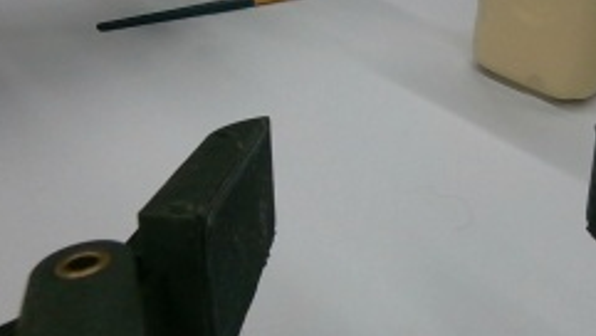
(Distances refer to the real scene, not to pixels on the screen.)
The point at (434, 147) and the point at (463, 6) sit about 7.5 inches from each other.
Seen from the camera, the point at (463, 6) lies at a depth of 15.9 inches.
In the real scene, the point at (387, 35) and the point at (87, 95) are separated by 7.5 inches, point to point.
In camera coordinates, the point at (228, 67) has a depth of 13.3 inches.
The scene depth at the point at (310, 43) is 14.2 inches.
